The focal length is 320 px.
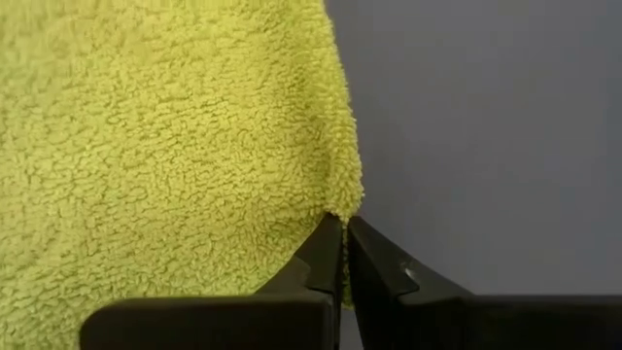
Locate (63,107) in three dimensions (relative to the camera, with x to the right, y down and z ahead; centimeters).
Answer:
(-8.1, -2.3, 10.0)

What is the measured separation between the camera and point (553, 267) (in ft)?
0.401

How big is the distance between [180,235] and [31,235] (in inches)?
1.75

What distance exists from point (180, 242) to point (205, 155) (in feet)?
0.101

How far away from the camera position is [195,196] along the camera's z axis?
4.19 inches

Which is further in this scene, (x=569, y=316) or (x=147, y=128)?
(x=147, y=128)

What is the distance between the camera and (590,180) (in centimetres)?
12.7

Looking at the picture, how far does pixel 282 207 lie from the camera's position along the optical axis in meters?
0.110

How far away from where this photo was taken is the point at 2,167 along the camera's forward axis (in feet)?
0.316

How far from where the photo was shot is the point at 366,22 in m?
0.113

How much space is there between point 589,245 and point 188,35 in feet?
0.569

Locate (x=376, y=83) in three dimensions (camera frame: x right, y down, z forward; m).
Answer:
(0.023, -0.034, 0.113)

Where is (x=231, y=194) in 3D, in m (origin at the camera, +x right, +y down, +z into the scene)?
(-0.028, 0.006, 0.108)

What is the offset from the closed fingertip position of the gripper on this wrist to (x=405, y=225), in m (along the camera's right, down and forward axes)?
(0.023, -0.002, 0.004)

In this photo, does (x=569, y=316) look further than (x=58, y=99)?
No

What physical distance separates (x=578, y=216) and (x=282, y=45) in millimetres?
134

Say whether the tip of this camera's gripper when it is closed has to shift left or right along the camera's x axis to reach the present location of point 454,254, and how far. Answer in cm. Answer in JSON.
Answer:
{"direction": "right", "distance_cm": 4.2}

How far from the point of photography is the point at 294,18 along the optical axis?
0.357ft

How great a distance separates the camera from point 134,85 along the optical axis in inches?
4.11

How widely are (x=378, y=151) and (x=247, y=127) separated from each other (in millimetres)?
47

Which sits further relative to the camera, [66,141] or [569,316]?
[66,141]

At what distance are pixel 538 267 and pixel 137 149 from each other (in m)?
0.154

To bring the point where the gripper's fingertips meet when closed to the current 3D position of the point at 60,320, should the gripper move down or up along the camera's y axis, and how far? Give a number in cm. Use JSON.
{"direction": "down", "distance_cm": 2.6}

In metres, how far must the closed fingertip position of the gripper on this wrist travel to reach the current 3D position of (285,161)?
0.032

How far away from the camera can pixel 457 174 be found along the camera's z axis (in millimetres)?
117
